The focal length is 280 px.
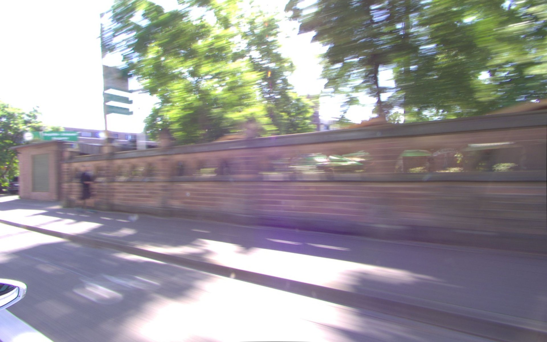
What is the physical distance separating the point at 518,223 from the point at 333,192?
3192 millimetres

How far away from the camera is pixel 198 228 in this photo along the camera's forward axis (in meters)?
7.45

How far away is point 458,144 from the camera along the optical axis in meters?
5.08

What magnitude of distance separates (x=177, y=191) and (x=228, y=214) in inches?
88.2

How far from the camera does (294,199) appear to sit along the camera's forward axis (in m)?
6.79

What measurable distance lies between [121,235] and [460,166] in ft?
25.3

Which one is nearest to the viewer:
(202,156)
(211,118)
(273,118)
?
(202,156)

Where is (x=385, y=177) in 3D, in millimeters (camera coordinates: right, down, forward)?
(2259, 27, 5652)

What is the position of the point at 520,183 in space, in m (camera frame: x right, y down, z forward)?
(4.07, 0.12, 4.61)

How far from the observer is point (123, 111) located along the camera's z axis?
416 inches

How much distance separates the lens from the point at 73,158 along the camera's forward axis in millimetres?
13103

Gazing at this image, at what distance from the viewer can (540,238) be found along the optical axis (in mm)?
4453

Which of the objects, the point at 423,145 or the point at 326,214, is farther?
the point at 326,214

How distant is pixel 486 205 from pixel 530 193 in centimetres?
60

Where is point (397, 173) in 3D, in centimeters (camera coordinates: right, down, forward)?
(247, -5, 558)

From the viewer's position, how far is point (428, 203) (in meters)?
5.27

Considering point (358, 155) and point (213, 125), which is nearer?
point (358, 155)

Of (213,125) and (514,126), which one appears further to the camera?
(213,125)

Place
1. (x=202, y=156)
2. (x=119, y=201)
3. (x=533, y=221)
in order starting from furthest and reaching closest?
(x=119, y=201), (x=202, y=156), (x=533, y=221)

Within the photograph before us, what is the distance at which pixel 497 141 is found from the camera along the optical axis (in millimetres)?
4826

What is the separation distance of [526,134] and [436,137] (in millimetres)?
1281

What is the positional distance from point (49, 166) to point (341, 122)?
1716cm

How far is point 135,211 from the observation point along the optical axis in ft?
33.6
